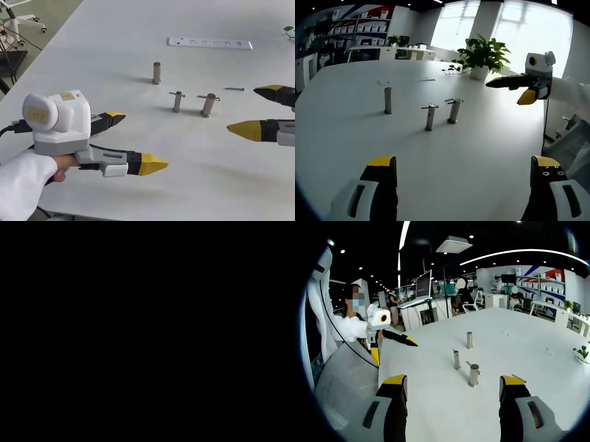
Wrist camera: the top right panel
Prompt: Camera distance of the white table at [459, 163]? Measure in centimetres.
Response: 20.4 cm, roughly.

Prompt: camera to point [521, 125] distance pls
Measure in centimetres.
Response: 37.1 cm or so.

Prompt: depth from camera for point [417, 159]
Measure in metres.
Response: Around 0.195 m.

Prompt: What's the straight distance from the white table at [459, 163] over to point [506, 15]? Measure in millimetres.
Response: About 3210 mm.

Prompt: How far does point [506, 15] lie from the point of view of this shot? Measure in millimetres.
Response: 1826 mm.

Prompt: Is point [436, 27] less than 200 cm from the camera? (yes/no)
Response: No.

